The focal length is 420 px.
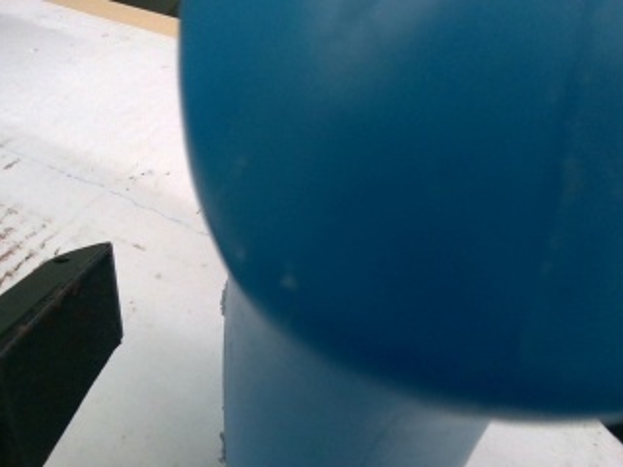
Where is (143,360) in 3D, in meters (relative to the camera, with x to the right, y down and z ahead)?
(-0.070, 0.053, 0.169)

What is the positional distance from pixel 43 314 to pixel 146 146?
22.7cm

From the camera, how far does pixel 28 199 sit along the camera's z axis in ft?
0.742

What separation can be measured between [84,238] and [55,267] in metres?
0.149

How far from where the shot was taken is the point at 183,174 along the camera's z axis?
25.6 cm

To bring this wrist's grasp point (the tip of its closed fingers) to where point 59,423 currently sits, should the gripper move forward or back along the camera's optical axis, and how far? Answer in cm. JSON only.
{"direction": "back", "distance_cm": 4.3}

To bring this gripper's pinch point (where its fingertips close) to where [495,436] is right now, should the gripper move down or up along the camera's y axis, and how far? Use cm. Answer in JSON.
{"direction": "down", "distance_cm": 7.1}

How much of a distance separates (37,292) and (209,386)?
109 millimetres

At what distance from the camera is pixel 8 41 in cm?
36.6

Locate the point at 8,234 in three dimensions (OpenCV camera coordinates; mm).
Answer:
(-157, 0, 207)

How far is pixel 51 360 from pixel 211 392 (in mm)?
105

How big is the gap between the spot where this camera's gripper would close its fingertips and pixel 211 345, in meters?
0.089

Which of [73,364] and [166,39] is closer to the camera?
[73,364]

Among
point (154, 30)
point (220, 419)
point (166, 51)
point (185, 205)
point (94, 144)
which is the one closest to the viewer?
point (220, 419)

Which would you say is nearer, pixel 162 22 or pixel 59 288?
pixel 59 288

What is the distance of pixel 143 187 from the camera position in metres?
0.243

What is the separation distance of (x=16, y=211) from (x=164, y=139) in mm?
101

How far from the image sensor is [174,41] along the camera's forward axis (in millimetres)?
395

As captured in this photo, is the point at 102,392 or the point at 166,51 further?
the point at 166,51

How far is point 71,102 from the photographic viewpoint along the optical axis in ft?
0.990

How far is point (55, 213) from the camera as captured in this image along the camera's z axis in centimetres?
22.1

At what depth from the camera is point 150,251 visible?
0.210m

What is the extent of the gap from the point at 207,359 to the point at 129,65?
0.290 metres

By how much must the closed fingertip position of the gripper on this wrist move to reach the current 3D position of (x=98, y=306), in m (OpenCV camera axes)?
(-0.043, 0.008, -0.031)

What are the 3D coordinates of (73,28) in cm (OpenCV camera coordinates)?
(-23.6, -20.4, 40.0)

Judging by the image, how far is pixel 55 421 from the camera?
6.9cm

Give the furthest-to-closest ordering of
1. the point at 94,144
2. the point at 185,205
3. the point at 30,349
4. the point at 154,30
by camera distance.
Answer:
1. the point at 154,30
2. the point at 94,144
3. the point at 185,205
4. the point at 30,349
